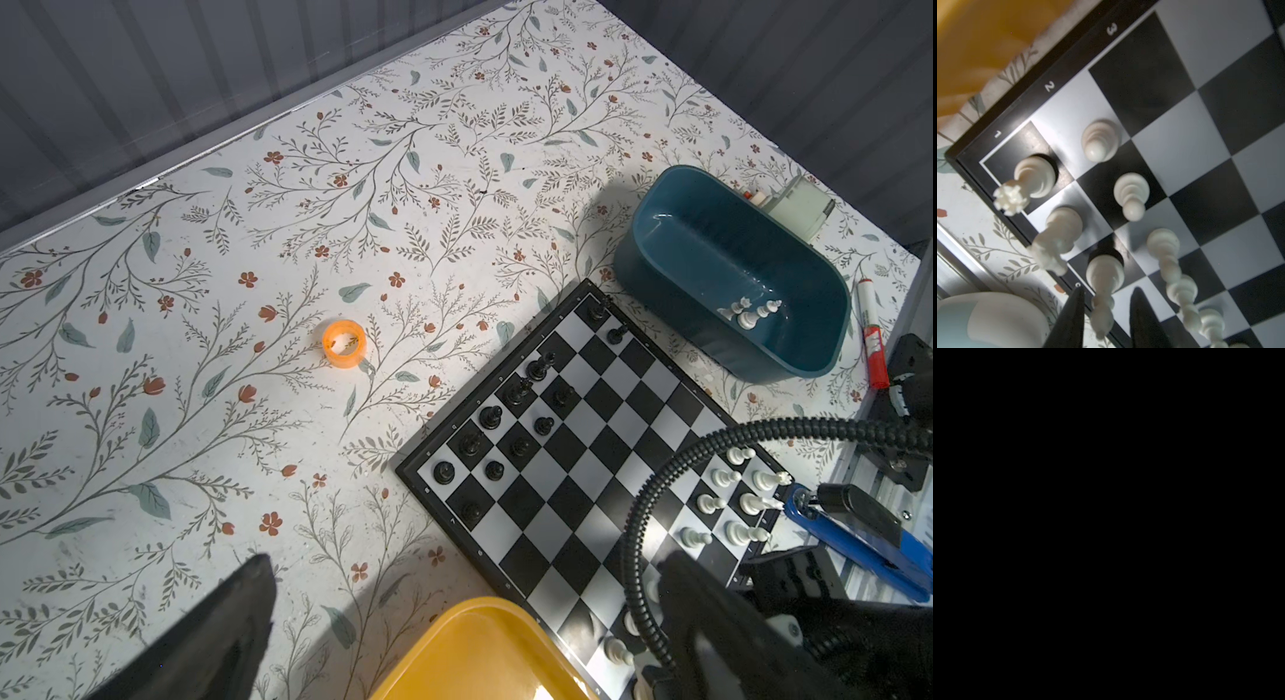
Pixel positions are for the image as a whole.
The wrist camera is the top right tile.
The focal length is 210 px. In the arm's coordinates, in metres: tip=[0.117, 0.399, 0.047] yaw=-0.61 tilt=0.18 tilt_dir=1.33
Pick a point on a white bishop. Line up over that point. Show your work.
White bishop: at (1104, 276)
Going straight down, the gripper lands at: (1106, 299)
Offset right in the image ≈ -0.001 m
Offset up in the image ≈ 0.005 m
Image right, in the arm's axes = (cos(yaw), sin(yaw)) = (cos(-0.61), sin(-0.61)) = (0.820, -0.573)
Image up, in the arm's axes = (-sin(yaw), cos(yaw)) = (0.573, 0.820)
Move = offset right · image right + offset up · image up = -0.001 · (0.820, -0.573) + 0.005 · (0.573, 0.820) = (0.002, 0.005) m
Goal = tip + move = (0.117, 0.399) + (0.002, 0.005) = (0.119, 0.404) m
Distance to move = √(0.002² + 0.005²) = 0.005 m
Lined up to begin with (within 0.02 m)? 0.005 < 0.02, so yes
